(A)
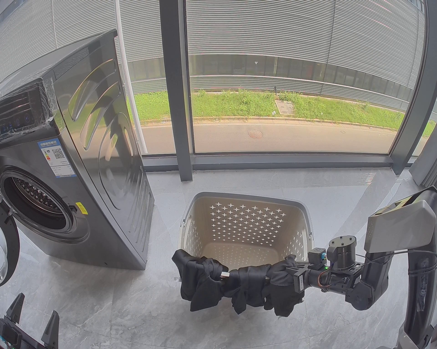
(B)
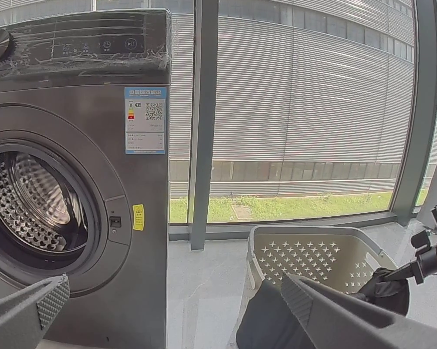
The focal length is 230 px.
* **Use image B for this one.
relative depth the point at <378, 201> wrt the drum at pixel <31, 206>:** 1092 mm.
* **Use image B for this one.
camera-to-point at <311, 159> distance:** 1229 mm.
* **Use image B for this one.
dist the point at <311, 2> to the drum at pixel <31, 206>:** 1406 mm.
